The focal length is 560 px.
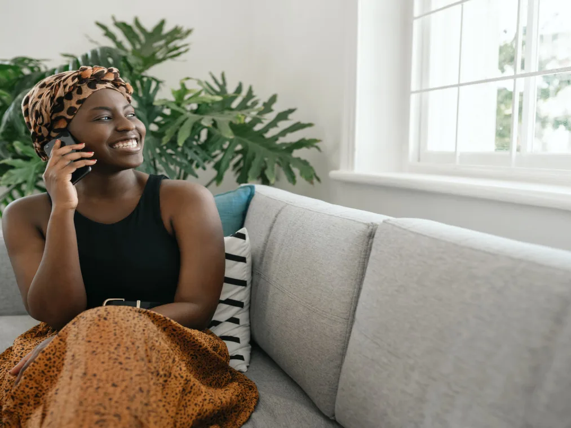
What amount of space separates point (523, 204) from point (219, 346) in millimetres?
846

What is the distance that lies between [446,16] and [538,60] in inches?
21.2

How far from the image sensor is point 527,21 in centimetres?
170

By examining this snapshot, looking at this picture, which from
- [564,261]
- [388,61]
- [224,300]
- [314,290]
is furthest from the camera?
[388,61]

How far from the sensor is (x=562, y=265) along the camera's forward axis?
2.53ft

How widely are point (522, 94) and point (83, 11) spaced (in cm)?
247

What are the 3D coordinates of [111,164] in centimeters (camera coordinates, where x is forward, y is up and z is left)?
(141, 12, 44)

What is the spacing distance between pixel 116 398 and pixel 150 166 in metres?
1.55

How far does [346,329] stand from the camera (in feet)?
3.94

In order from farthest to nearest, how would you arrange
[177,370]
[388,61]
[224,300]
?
[388,61] → [224,300] → [177,370]

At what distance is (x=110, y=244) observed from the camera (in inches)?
56.7

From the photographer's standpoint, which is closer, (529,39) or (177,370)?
(177,370)

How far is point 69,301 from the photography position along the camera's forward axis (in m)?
1.35

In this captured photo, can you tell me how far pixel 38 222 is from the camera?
1.47m

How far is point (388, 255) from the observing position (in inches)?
43.5

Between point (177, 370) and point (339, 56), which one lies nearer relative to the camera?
point (177, 370)

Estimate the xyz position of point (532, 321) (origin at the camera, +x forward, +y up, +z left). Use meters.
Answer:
(0.76, -0.15, -0.34)

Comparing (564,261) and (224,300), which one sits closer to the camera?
(564,261)

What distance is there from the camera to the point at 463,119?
2.01m

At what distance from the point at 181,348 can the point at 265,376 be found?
362mm

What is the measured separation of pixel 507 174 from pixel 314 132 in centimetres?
113

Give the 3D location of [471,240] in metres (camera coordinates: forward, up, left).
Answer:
(0.94, -0.05, -0.32)

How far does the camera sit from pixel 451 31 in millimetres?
2093
